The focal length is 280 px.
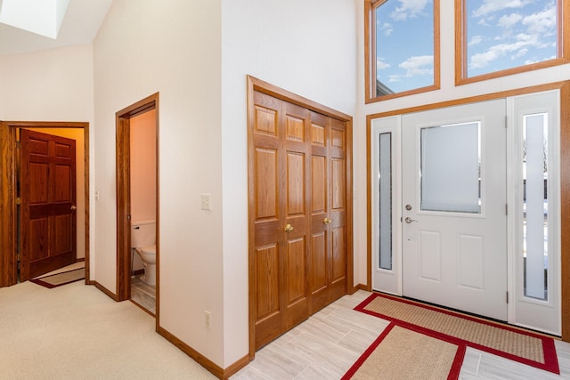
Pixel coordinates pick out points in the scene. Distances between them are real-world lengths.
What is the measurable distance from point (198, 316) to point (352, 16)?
345 centimetres

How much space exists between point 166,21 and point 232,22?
0.78 m

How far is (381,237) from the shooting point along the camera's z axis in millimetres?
3252

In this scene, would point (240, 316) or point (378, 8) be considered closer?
point (240, 316)

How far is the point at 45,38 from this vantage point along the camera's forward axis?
3178mm

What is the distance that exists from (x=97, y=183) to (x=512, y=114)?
444 centimetres

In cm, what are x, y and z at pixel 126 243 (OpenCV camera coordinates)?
(-173, 59, 309)

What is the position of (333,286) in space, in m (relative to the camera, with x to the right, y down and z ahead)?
(0.51, 1.02, 2.99)

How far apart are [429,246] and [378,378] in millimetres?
1552

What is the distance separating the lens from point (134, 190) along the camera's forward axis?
12.3 ft

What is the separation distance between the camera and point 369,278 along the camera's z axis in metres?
3.30

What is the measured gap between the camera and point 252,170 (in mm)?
2012

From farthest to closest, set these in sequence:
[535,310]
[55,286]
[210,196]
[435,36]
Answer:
[55,286], [435,36], [535,310], [210,196]

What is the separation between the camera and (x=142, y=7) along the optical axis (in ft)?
8.45

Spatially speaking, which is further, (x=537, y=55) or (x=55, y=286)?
(x=55, y=286)

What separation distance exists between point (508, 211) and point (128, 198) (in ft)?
12.3

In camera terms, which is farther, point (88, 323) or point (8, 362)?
point (88, 323)

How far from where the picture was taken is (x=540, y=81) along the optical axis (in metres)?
2.35

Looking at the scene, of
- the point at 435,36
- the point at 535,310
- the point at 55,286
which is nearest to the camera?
the point at 535,310

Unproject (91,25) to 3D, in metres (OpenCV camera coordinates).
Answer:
(-2.26, -1.92, 3.29)

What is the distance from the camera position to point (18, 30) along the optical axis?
288 cm

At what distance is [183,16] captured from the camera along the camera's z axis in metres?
2.11

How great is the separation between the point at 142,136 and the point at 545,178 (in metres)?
4.41
